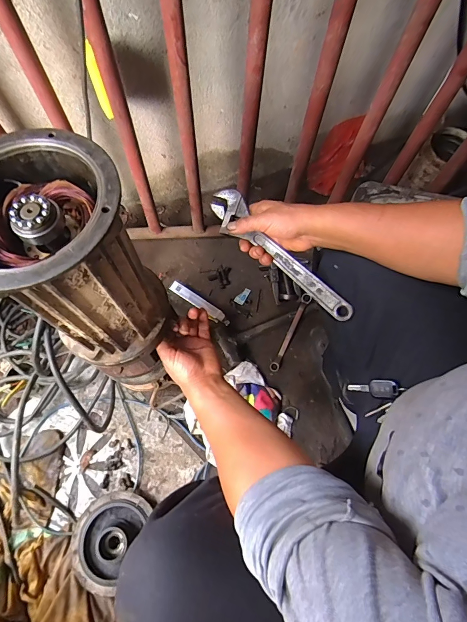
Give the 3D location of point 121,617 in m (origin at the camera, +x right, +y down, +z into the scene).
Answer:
(-0.105, 0.286, 0.331)

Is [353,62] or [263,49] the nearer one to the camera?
[263,49]

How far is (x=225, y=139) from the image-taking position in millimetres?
889

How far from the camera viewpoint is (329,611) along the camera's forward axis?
238mm

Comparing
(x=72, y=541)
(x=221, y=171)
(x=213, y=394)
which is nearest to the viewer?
(x=213, y=394)

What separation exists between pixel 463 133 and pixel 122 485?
1177mm

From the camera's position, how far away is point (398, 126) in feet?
3.426

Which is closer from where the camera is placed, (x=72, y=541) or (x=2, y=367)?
(x=72, y=541)

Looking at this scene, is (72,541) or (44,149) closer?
(44,149)

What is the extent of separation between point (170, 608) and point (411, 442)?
27.0 centimetres

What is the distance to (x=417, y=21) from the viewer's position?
1.623 ft

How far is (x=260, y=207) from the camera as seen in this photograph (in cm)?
52.3

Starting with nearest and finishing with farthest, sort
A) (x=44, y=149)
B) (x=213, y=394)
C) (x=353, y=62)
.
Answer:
(x=44, y=149) < (x=213, y=394) < (x=353, y=62)

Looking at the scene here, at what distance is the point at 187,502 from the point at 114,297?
0.244 metres

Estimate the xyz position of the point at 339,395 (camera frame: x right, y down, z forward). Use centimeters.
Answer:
(22.2, 17.8, 75.2)

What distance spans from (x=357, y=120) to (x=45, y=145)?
884 mm

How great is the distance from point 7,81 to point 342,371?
0.831 meters

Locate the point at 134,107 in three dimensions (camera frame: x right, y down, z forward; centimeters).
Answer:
(-21.7, -44.4, 72.4)

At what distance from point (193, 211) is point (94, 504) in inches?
27.54

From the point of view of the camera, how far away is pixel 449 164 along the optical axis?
0.774m

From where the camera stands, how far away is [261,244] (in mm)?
559

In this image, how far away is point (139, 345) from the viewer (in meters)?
0.507

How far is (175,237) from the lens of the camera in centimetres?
97.3
